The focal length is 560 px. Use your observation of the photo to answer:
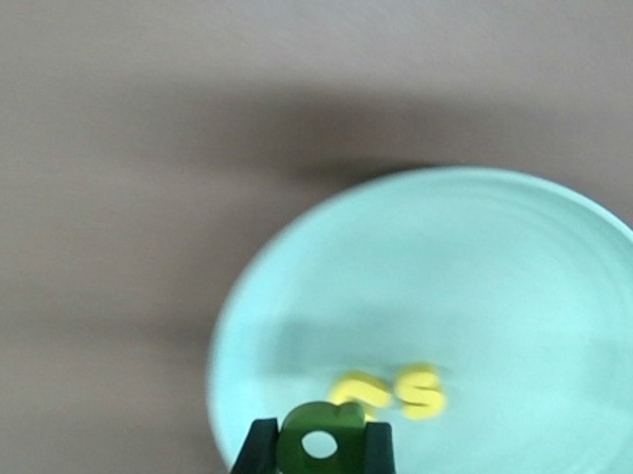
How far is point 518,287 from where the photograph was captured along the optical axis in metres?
0.231

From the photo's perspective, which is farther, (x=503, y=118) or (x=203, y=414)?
(x=203, y=414)

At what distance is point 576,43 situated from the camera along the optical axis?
0.666ft

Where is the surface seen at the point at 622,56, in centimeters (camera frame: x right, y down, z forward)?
(11.6, -6.9, 20.3)

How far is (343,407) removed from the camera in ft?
0.488

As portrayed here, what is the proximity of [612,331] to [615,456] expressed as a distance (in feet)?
0.201

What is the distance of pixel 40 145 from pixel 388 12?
0.145 m

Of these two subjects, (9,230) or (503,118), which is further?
(9,230)

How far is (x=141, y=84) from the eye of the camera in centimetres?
21.9

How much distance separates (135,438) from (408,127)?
0.195m

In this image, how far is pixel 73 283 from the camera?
0.248 m

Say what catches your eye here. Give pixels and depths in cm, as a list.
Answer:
- green plate (573, 338): 23.6 cm

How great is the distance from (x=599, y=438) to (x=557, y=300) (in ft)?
0.238

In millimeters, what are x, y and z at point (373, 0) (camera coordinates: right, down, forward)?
(21, -86, 204)

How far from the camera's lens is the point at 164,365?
25.8 cm

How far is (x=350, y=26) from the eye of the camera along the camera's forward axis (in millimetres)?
207

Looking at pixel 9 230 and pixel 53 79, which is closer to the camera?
pixel 53 79

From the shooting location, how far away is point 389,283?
0.769 ft
